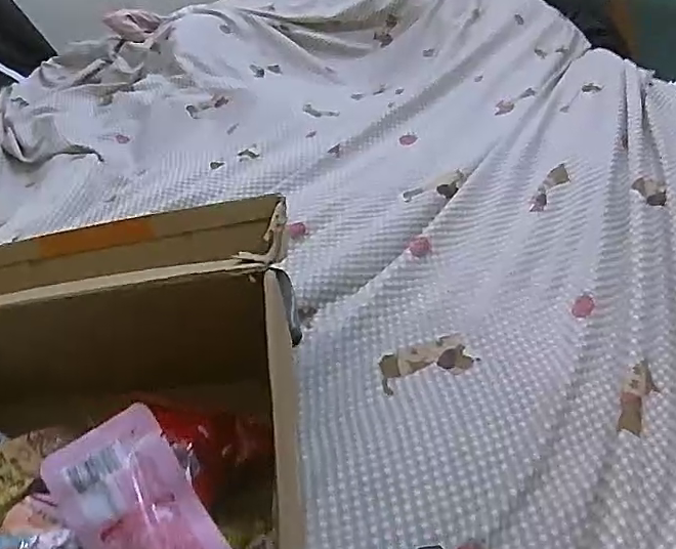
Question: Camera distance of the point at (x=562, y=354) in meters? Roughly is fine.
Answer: 0.42 m

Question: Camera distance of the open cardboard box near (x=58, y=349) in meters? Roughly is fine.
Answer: 0.34 m

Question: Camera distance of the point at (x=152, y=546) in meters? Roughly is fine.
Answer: 0.24 m

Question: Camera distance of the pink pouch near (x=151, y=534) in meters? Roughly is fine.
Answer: 0.25 m

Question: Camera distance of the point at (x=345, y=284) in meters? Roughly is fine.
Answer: 0.54 m

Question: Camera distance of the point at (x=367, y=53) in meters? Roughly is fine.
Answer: 1.20 m

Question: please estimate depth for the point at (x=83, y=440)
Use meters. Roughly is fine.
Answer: 0.27 m

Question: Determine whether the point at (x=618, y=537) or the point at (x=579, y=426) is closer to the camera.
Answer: the point at (x=618, y=537)

